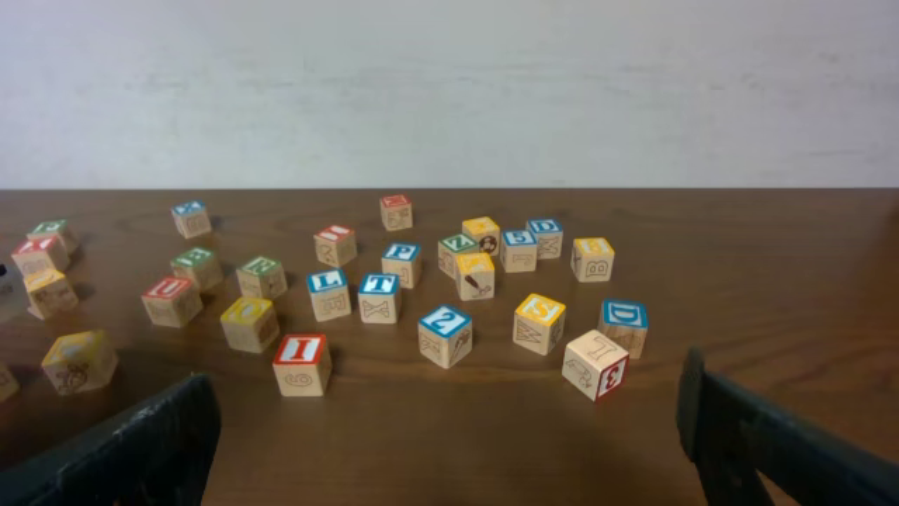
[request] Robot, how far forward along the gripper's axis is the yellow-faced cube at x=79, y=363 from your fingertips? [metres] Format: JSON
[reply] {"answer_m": 0.177}
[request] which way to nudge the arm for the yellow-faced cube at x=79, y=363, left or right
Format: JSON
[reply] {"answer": "left"}
